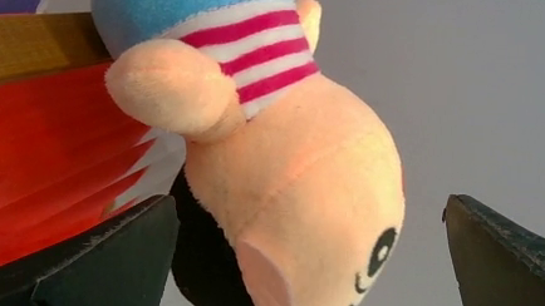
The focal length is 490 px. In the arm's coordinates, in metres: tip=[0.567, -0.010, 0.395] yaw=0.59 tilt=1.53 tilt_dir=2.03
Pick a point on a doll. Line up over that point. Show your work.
Doll: pixel (264, 158)
Spot straight below the gripper: (274, 211)
Offset right in the picture ~ 0.000 m
Offset up in the picture ~ 0.019 m
Picture right, in the arm's axes = (cos(yaw), sin(yaw)) = (cos(0.59), sin(0.59)) = (0.831, 0.556)
Picture up, in the arm's axes = (-sin(yaw), cos(yaw)) = (-0.556, 0.831)
Move = offset right * picture right + offset up * picture up = 0.000 * (0.831, 0.556) + 0.019 * (-0.556, 0.831) = (-0.011, 0.016) m
Target = tip + move = (0.567, -0.010) + (-0.011, 0.016) = (0.556, 0.006) m
Length of the move = sqrt((-0.011)**2 + 0.016**2) = 0.019 m
Already lined up (within 0.02 m)? 0.019 < 0.02, so yes
